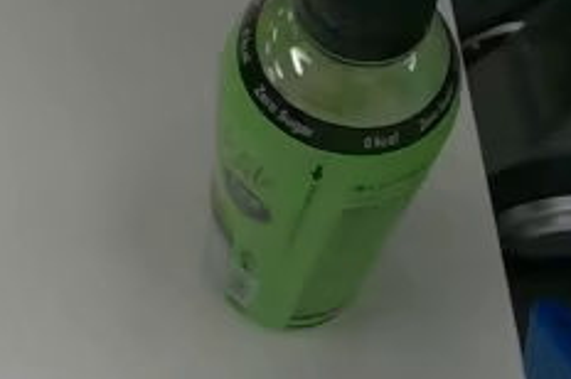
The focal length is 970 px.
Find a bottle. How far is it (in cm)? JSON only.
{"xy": [333, 151], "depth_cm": 23.2}
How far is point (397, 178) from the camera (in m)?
0.242
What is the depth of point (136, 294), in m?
0.379
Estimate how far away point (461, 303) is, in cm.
37.8
